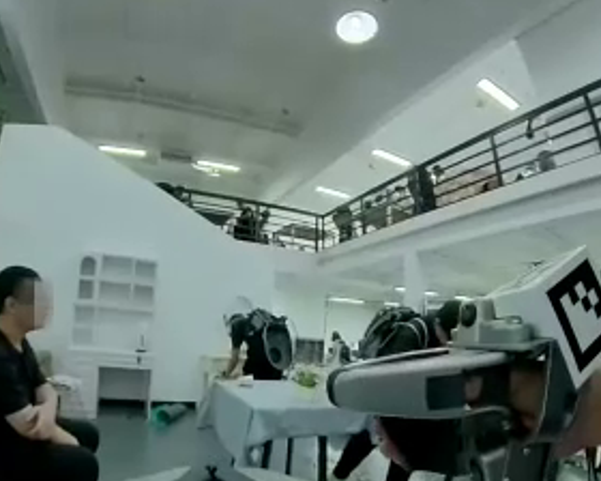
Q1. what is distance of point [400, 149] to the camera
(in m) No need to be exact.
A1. 9.0 metres

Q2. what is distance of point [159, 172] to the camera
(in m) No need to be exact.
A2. 8.5 metres

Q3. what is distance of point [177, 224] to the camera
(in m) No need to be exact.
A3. 4.8 metres

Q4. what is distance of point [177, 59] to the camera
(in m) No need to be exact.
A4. 6.2 metres

